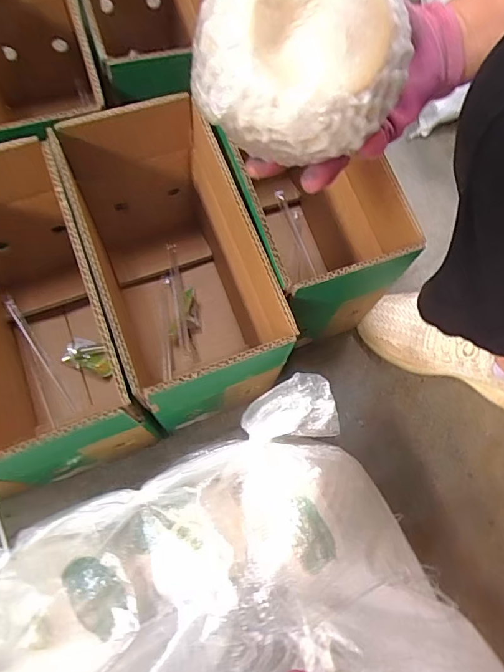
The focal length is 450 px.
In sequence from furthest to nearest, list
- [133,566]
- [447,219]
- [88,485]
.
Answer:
[447,219]
[88,485]
[133,566]

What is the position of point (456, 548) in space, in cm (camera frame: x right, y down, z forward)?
(24.1, 25.1, 52.7)

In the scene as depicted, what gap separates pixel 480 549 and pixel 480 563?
0.051 ft

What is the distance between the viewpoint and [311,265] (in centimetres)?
64.7

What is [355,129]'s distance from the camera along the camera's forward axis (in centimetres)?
26.1

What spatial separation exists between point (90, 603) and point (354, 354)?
40.1cm

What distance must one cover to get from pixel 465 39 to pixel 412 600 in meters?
0.472

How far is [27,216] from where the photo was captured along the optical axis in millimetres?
506

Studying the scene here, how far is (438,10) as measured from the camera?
13.14 inches

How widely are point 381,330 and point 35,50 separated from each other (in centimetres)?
60.0

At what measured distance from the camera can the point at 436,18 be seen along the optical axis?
33.3 cm

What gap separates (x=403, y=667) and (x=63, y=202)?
1.609ft

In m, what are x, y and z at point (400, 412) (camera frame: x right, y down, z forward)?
(0.190, 0.099, 0.576)

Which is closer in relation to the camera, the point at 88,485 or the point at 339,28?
the point at 339,28

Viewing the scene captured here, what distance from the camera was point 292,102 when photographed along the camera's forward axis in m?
0.240

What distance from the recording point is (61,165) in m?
0.405

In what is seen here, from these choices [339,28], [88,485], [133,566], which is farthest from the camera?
[88,485]

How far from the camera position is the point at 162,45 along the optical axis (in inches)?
28.24

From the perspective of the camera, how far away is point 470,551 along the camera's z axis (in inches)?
20.73

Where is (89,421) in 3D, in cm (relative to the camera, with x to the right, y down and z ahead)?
(-12.3, 6.4, 34.2)

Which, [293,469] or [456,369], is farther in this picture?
[456,369]

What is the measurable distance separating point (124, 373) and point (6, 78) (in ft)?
1.795
